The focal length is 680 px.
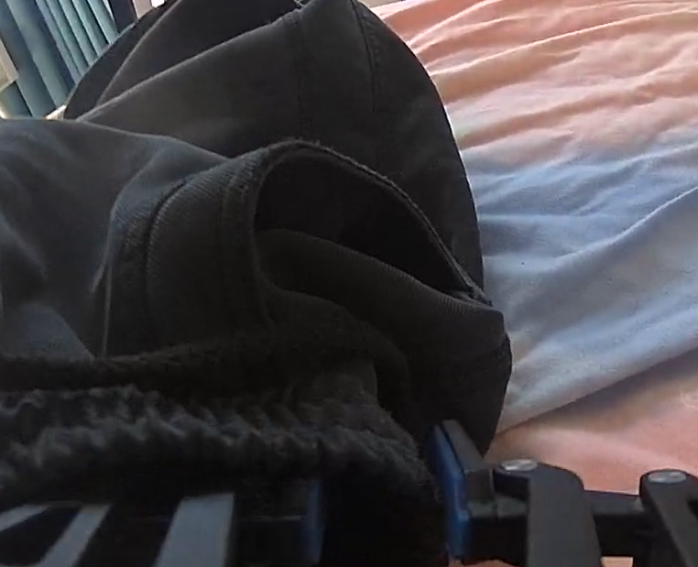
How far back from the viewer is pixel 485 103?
0.474 meters

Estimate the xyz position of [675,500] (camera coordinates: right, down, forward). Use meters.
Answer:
(0.043, 0.029, 0.080)

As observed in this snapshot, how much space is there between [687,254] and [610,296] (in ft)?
0.147

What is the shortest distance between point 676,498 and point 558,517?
0.017m

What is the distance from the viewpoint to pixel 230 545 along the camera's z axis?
7.6 centimetres

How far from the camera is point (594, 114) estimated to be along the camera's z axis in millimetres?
422

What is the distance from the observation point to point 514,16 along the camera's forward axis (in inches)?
21.72

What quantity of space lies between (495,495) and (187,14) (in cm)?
40.9

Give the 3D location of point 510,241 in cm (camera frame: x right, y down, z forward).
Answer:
(8.3, -2.2, 34.6)

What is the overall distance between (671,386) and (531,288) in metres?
0.084

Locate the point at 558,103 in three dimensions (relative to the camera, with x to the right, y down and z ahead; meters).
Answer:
(0.141, -0.122, 0.437)

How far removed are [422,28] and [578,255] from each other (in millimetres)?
380

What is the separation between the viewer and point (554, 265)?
30.8 cm

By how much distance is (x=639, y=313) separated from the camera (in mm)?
271

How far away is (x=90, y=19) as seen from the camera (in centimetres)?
176.2

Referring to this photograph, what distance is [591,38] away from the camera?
0.499 meters

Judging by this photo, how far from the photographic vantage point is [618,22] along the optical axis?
49.6 centimetres

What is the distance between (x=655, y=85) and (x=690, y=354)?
0.251 metres
